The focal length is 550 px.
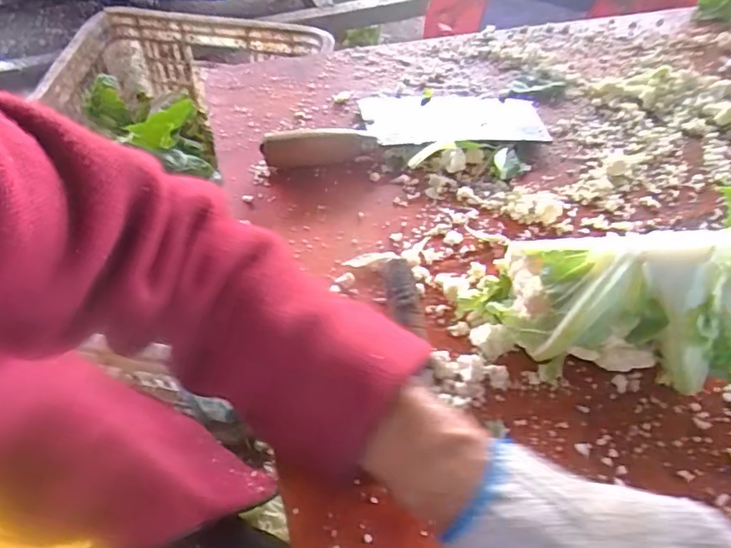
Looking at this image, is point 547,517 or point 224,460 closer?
point 547,517

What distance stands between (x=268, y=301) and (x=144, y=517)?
14.9 cm

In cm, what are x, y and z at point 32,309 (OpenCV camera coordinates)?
(-12.9, 1.4, 20.4)

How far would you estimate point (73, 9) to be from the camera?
46.80 inches

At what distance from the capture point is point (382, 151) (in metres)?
0.493

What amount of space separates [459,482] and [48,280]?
189 mm

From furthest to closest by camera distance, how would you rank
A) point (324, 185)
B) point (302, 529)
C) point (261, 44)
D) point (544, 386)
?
point (261, 44)
point (324, 185)
point (544, 386)
point (302, 529)

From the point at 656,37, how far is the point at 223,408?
2.039 feet

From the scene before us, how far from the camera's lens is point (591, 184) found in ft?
1.606

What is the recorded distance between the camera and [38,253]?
201 millimetres

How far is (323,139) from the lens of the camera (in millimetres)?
478

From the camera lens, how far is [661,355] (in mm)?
341

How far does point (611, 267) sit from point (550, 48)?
38.3 centimetres

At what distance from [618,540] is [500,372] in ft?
0.537

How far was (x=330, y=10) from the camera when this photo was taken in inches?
42.98

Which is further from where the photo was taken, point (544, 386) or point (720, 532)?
point (544, 386)

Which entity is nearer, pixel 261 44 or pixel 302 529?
pixel 302 529

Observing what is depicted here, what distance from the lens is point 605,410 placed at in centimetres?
37.3

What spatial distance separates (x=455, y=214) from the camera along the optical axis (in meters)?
0.461

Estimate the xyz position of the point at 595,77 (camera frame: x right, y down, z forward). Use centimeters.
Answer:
(23.2, -20.0, 58.2)

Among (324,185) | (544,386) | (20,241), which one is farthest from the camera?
(324,185)

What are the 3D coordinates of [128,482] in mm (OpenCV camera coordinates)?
(-140, 123, 315)

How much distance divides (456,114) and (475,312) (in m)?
0.218
